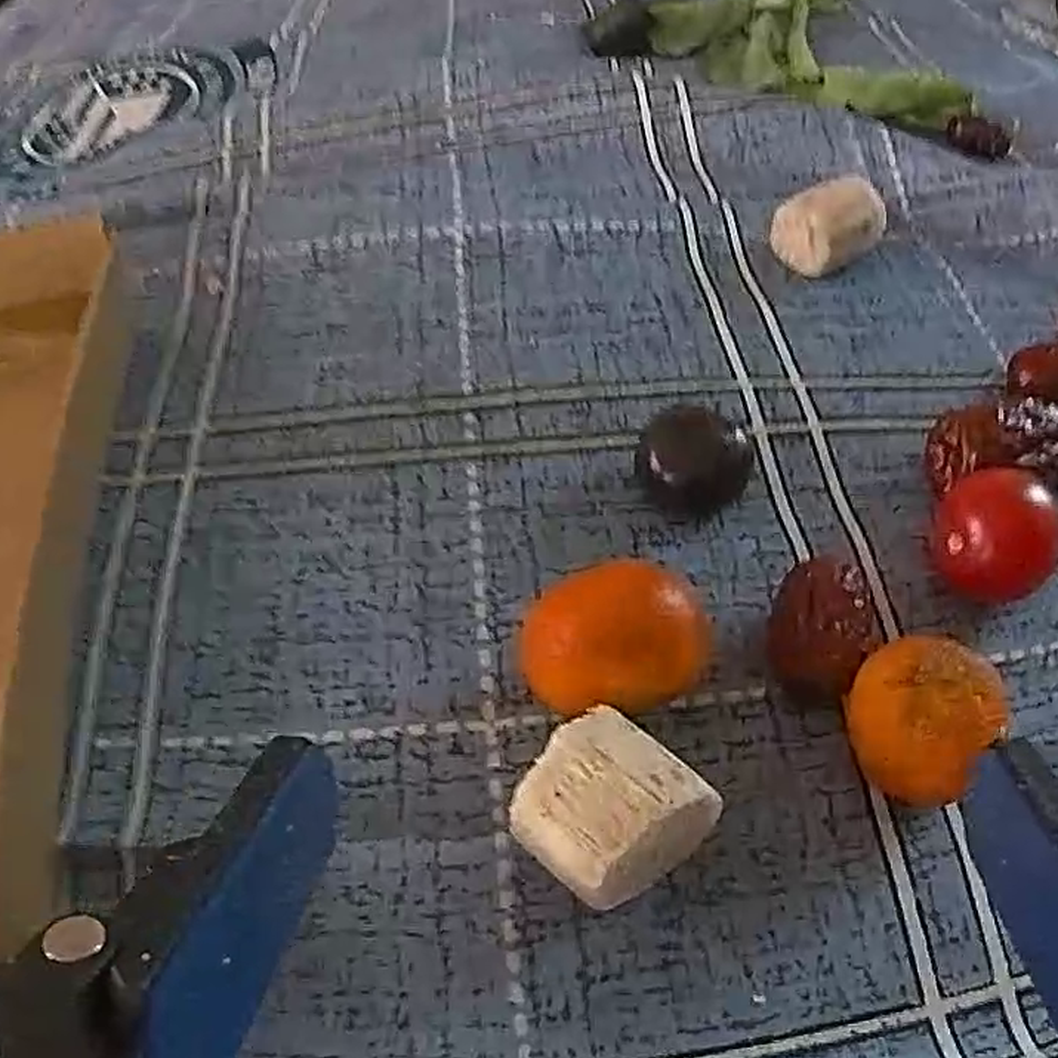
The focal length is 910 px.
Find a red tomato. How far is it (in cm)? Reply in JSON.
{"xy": [998, 534], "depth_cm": 18.1}
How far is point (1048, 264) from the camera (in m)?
0.293
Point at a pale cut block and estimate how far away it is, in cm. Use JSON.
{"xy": [616, 827], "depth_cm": 12.9}
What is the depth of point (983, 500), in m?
0.184
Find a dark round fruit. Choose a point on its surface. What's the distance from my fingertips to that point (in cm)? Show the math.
Where the fingertips would meet: at (650, 735), depth ≈ 13.1 cm
Dark round fruit: at (694, 460), depth ≈ 19.9 cm
Ahead = object depth - fingertip depth = 19.9 - 13.1 = 6.8 cm
Right of the fingertips ≈ 1.0 cm
Down from the fingertips ≈ -4.3 cm
Total distance = √(ahead² + right² + down²) = √(6.8² + 1.0² + (-4.3)²) = 8.1 cm
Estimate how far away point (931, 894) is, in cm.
15.1
